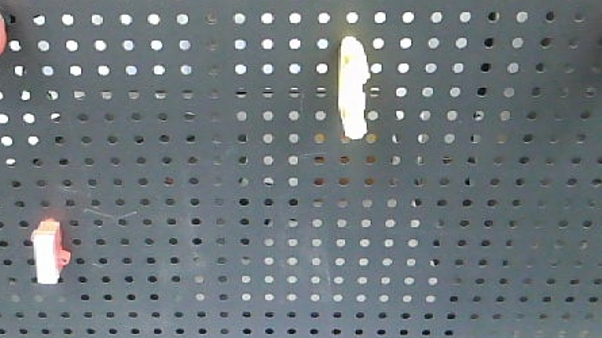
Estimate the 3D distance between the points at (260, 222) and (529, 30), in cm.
20.3
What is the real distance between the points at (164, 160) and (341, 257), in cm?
13.6
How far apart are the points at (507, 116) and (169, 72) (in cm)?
20.5
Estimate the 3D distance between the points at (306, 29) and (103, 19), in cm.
11.3
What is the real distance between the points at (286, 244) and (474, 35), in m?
0.180
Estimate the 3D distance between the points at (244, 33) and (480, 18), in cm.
13.3
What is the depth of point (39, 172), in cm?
41.8
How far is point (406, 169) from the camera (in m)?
0.415
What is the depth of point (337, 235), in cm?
43.7
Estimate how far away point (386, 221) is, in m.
0.431
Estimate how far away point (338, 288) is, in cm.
45.7
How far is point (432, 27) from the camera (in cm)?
37.3
